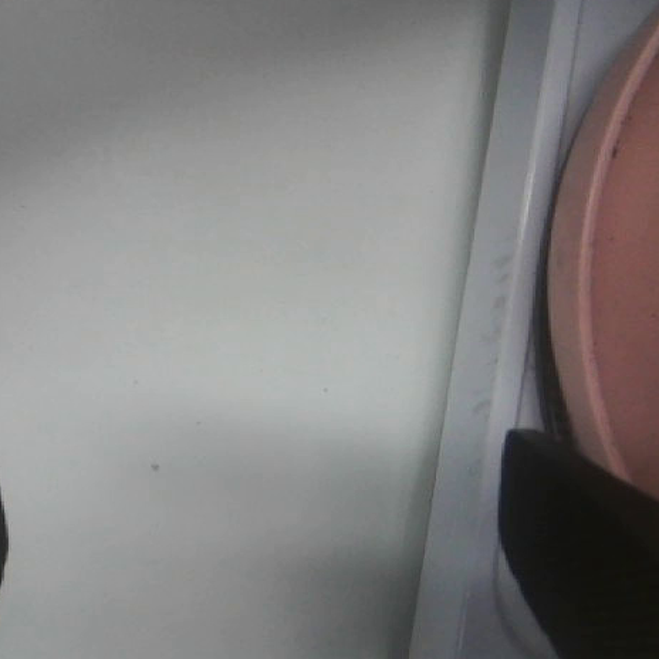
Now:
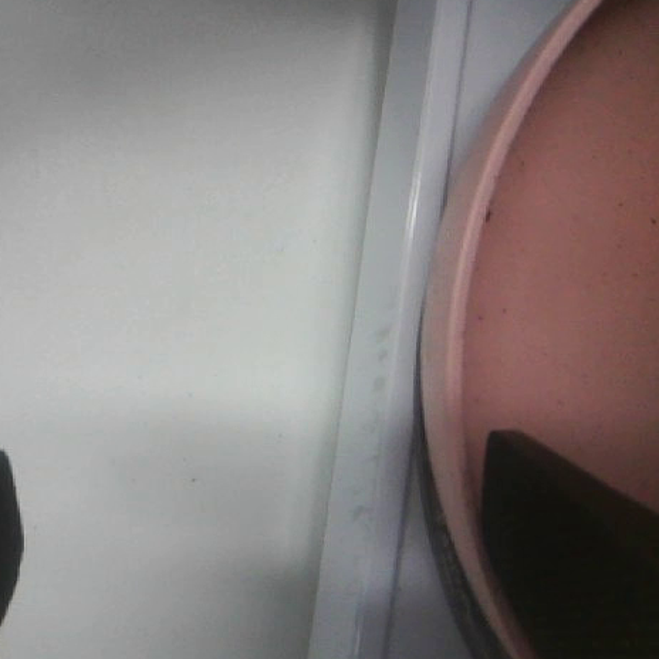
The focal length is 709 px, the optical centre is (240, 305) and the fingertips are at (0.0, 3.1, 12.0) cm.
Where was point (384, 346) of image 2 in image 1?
[505, 271]
